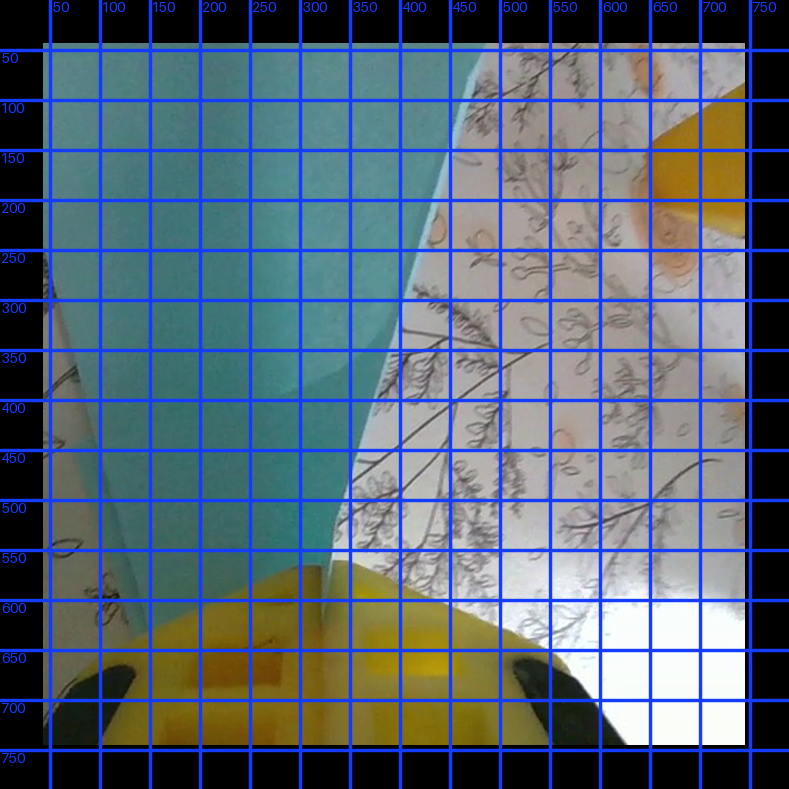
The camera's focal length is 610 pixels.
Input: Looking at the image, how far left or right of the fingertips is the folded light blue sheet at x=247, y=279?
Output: The off-center distance of the folded light blue sheet at x=247, y=279 from the gripper centerline is 14 mm to the left.
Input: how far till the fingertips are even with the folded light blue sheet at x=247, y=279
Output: Depth-wise, along the approach, the folded light blue sheet at x=247, y=279 lies in front of the fingers by 38 mm.
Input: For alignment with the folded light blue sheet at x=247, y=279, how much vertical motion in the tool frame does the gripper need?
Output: In the eye-in-hand camera, the up/down gap between the gripper's aim and the folded light blue sheet at x=247, y=279 is 39 mm up.
